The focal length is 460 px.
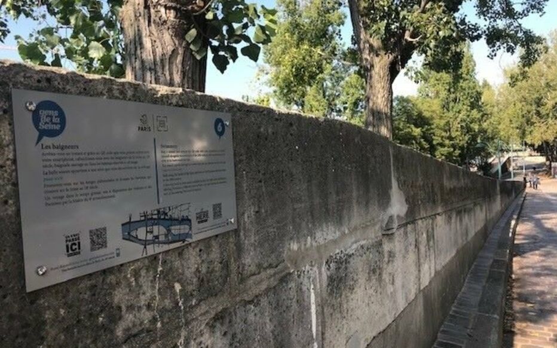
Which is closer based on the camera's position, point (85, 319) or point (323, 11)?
point (85, 319)

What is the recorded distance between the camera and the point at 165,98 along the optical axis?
1407 mm

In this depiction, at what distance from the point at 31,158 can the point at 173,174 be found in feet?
1.44

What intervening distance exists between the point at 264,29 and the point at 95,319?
2.58m

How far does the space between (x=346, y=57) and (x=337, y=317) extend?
45.9 ft

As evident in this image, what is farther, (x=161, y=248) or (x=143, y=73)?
(x=143, y=73)

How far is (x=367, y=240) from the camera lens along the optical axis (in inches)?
121

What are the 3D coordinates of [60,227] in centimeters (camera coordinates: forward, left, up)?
(106, 50, -12)

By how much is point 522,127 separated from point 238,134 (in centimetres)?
5591

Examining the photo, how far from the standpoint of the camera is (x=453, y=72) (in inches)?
496

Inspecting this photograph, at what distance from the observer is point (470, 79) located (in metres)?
48.0

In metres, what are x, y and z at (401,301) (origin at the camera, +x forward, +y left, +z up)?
(3.73, -0.99, -1.03)

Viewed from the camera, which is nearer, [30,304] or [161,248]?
[30,304]

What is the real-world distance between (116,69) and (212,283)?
262 cm

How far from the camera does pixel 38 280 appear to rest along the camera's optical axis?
3.39ft

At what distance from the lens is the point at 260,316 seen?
184cm

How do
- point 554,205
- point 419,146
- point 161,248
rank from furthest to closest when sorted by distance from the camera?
point 419,146 → point 554,205 → point 161,248

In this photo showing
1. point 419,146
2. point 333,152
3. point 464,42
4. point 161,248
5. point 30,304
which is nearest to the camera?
point 30,304

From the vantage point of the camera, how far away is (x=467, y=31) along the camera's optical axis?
1176cm

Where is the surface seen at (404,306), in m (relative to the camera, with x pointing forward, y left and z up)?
(3.83, -1.05, -1.10)

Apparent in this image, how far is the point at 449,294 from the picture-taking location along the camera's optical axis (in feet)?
19.4

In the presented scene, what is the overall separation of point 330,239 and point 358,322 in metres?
0.65

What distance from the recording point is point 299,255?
2.18 meters
